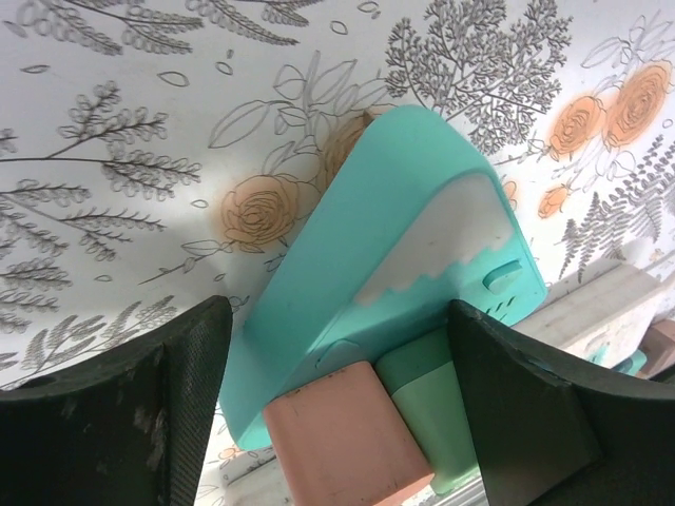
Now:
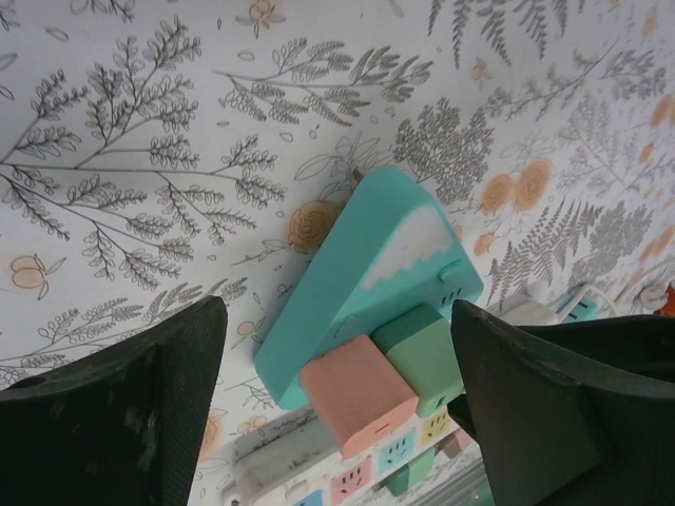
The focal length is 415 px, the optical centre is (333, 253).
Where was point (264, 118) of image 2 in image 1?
[117, 49]
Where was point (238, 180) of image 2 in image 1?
[106, 162]
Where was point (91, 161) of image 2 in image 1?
out of view
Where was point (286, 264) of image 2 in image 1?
[232, 270]
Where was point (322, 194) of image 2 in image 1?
[267, 164]
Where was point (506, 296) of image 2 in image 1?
[588, 264]
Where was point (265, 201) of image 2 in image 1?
[167, 188]
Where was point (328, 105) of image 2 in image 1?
[242, 10]
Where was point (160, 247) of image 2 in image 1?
[7, 276]
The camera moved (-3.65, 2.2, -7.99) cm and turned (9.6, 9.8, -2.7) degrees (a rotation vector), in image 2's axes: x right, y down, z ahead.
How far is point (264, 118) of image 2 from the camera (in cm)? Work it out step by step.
Match in image 1: (117, 49)
Lens distortion: small
Without the rotation = (117, 49) rotated by (-9.6, -9.8, 2.7) degrees = (46, 101)
Shift in x = 46 - 264 = -218 px
Pixels from centre = 46 - 333 = -287 px
Depth = (focal length · move right - pixels from centre · move ahead) / shift = (415 · (-3.65) - (-287) · (-7.99)) / (-218) = (-1514.75 - 2293.13) / (-218) = -3807.88 / (-218) = 17.5 cm
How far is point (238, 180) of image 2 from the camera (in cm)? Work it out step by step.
Match in image 1: (106, 162)
Lens distortion: small
Without the rotation = (106, 162) rotated by (-9.6, -9.8, 2.7) degrees = (15, 213)
Shift in x = 15 - 238 = -223 px
Pixels from centre = 15 - 333 = -318 px
Depth = (focal length · move right - pixels from centre · move ahead) / shift = (415 · (-3.65) - (-318) · (-7.99)) / (-223) = (-1514.75 - 2540.82) / (-223) = -4055.57 / (-223) = 18.2 cm
